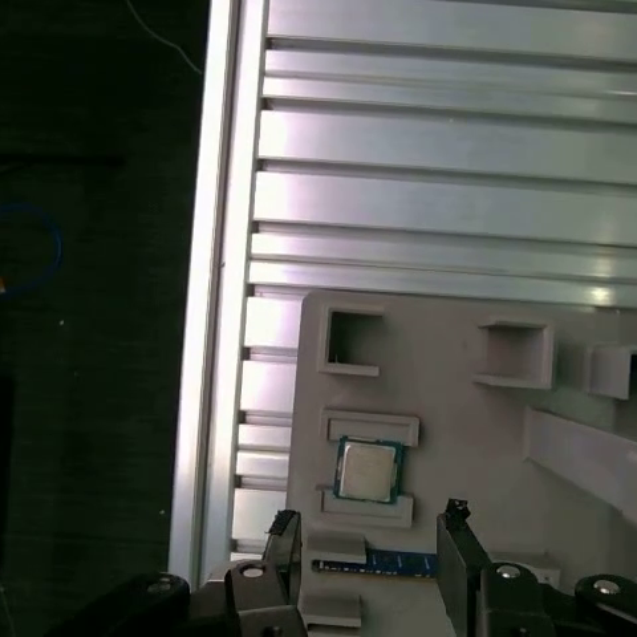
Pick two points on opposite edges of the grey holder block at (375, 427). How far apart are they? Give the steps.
Physical span ≈ 5.7 cm
Edge pixels: (322, 424), (419, 431)
Apparent span = √((419 - 322)² + (431 - 424)²) = 97 px
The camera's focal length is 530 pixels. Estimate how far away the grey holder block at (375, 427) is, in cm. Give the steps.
Depth = focal length · physical span / apparent span = 530 · 5.7 / 97 = 31.1 cm
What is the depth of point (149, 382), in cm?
118.6
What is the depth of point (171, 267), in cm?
119.7
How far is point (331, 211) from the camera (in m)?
0.333
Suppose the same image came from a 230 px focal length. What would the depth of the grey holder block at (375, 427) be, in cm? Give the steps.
Depth = focal length · physical span / apparent span = 230 · 5.7 / 97 = 13.5 cm
